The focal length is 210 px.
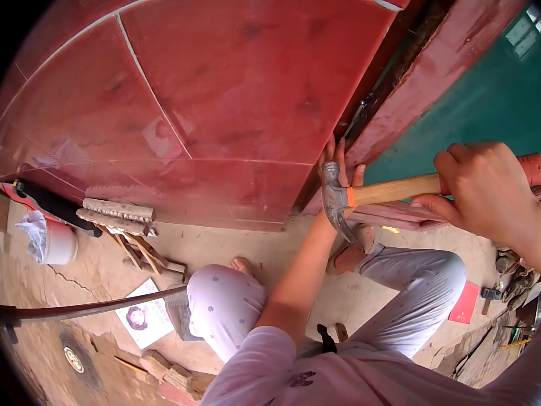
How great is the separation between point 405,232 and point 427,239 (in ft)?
0.49

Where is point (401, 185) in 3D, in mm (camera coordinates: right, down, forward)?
(138, -21, 190)

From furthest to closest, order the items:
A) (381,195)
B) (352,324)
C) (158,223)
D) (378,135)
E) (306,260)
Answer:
(158,223)
(352,324)
(306,260)
(378,135)
(381,195)

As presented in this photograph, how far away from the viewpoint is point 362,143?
27.6 centimetres

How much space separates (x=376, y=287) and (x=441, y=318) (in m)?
0.45

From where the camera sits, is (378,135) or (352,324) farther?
(352,324)

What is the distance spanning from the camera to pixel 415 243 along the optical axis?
812 millimetres

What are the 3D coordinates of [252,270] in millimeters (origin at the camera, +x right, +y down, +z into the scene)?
(-72, 258, 766)

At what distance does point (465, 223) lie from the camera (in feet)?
0.40

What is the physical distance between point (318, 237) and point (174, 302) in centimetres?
60.7

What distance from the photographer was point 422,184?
173 millimetres

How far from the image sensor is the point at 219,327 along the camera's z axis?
28.7cm

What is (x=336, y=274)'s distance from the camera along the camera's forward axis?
2.520ft

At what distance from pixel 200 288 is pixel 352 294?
2.244ft

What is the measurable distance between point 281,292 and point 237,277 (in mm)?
84

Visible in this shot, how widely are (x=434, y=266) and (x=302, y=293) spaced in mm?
368

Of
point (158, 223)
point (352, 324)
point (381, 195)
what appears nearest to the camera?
point (381, 195)

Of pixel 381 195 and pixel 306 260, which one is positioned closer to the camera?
pixel 381 195

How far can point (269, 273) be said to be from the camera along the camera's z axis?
79.1 cm

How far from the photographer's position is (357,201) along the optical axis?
0.24m

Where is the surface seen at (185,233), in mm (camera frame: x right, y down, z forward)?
(-358, 125, 812)

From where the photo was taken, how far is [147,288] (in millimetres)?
732

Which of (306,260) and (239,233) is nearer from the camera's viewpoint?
(306,260)
